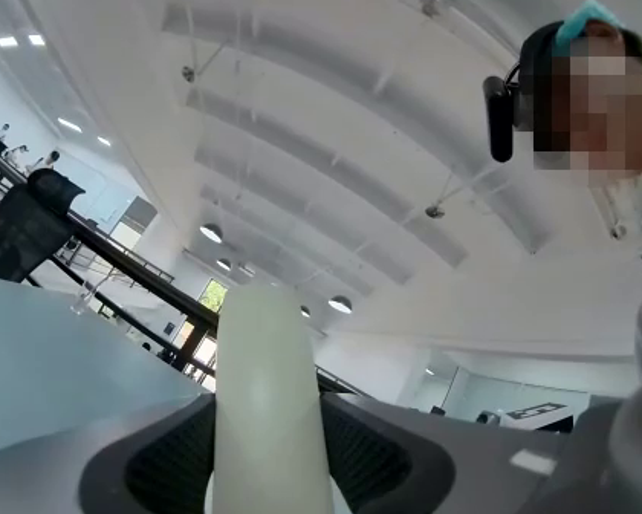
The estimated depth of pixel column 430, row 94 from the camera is 205 cm.
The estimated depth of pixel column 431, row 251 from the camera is 406 cm.
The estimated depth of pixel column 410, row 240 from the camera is 409 cm.
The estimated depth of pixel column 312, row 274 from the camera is 621 cm.
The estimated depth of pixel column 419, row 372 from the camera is 389 cm.
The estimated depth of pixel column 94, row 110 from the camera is 190 cm.
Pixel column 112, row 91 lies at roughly 193 cm from the camera.
